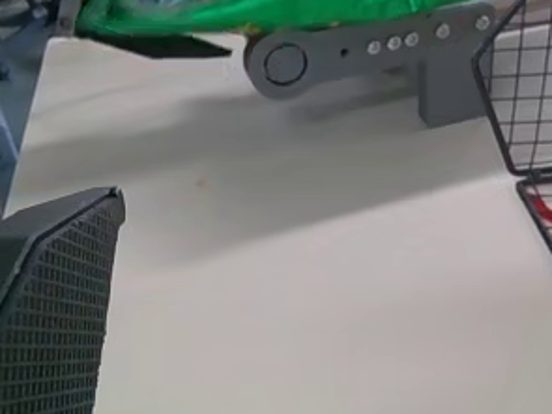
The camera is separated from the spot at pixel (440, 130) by 410 millimeters.
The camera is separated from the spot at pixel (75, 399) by 82 millimeters.
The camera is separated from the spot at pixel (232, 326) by 301 millimeters.
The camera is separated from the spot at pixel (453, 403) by 256 millimeters.
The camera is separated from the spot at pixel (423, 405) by 257 millimeters.
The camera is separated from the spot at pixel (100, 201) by 90 millimeters.
